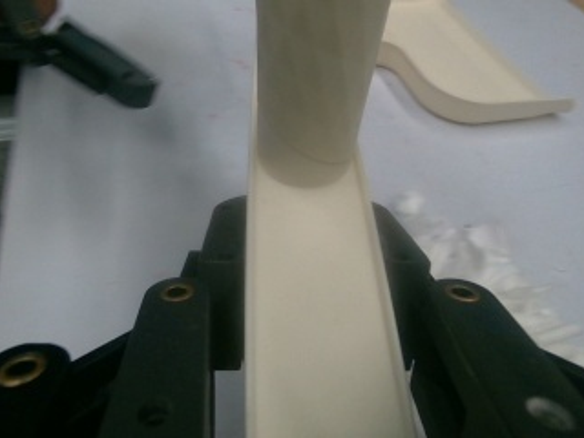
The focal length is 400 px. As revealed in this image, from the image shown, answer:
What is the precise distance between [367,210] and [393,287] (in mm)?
19

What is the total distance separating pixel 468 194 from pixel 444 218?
0.085ft

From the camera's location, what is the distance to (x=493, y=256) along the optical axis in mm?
200

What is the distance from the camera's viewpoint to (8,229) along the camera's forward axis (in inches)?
6.75

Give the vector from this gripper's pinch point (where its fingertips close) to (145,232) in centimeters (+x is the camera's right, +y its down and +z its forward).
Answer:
(-7.0, 0.0, 6.7)

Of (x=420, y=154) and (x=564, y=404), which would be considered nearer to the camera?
(x=564, y=404)

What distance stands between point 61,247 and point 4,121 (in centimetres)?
128.2

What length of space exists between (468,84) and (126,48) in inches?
9.53

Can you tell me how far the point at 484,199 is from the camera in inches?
8.85

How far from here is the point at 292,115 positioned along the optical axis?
8.4 centimetres

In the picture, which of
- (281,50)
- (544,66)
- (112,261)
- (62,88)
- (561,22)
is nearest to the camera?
(281,50)

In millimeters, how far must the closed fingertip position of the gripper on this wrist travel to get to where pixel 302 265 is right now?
30

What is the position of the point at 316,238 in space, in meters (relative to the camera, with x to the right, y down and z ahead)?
(0.005, 0.004, 0.087)

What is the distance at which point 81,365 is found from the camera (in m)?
0.06

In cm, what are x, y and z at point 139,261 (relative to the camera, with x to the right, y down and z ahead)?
(-6.8, 1.9, 17.1)

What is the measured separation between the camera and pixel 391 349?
0.07 meters

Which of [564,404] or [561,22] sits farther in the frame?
[561,22]

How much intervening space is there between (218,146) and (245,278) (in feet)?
0.50

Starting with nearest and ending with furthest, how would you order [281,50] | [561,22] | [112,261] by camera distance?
[281,50] → [112,261] → [561,22]

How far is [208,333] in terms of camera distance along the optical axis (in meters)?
0.06

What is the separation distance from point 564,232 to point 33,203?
0.27m

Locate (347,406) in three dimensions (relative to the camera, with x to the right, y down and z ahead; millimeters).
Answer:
(9, 31, 67)

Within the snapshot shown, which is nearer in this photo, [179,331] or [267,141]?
[179,331]

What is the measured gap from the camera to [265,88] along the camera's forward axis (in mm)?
84

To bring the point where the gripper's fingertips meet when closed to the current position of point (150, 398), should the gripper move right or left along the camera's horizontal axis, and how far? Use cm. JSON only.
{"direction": "left", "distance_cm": 1.9}

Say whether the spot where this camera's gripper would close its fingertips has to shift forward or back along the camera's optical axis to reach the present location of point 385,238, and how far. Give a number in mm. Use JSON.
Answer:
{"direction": "back", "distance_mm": 21}

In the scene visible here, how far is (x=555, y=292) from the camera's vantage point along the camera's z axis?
19.4cm
